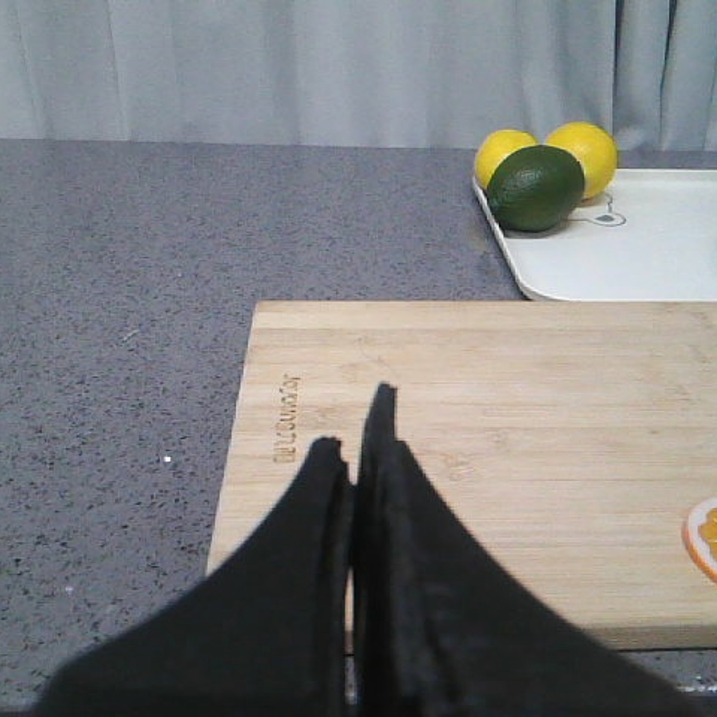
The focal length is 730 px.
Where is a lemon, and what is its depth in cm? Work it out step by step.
Location: (586, 141)
Edge pixels: (568, 124), (607, 182)
Size in the image = sqrt((607 - 568)^2 + (182 - 124)^2) = 70 px
Actual size: about 6.3 cm
Distance = focal length * actual size / size in the image = 730 * 6.3 / 70 = 65.7 cm
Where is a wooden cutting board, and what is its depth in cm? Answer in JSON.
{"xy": [569, 426], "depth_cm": 36.0}
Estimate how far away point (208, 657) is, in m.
0.060
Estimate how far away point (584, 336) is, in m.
0.434
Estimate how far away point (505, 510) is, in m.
0.310
